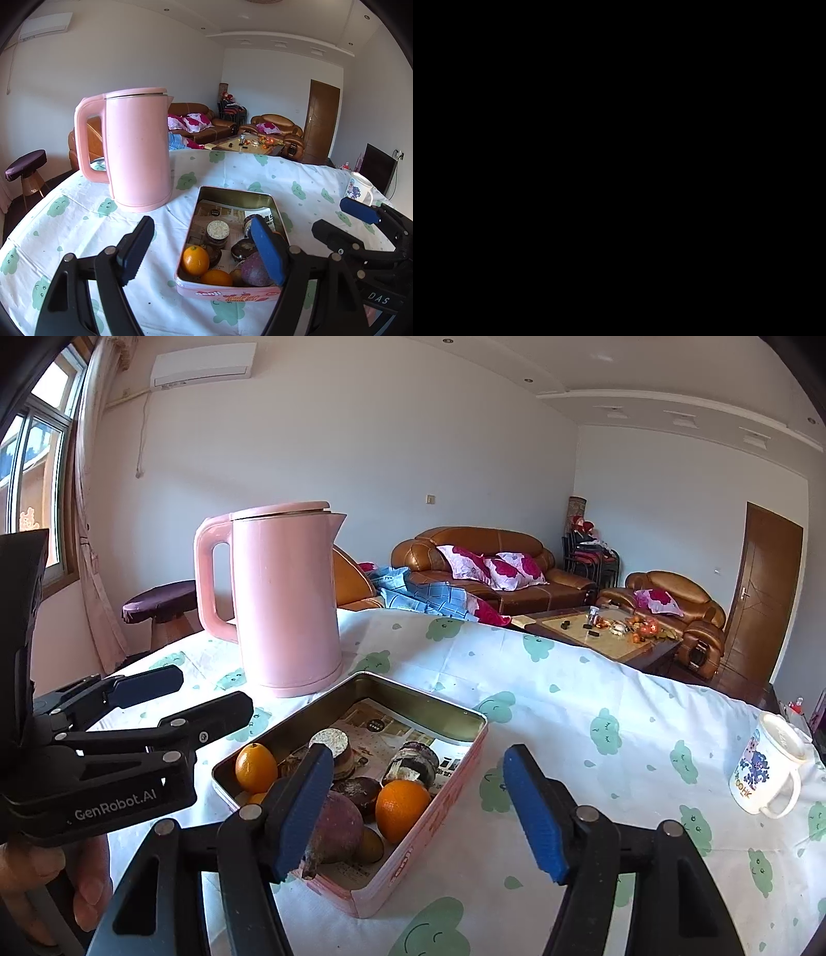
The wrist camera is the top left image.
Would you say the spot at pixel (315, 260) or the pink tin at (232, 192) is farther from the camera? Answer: That would be the pink tin at (232, 192).
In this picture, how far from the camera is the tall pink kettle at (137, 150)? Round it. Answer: 25 centimetres.
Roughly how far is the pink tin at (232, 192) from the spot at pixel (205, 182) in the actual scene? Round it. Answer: approx 11 centimetres
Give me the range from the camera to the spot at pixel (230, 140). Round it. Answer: Looks like 209 centimetres.
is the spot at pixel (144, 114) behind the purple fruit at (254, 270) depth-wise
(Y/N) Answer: Y.
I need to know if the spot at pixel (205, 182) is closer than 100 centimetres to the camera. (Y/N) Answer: Y.
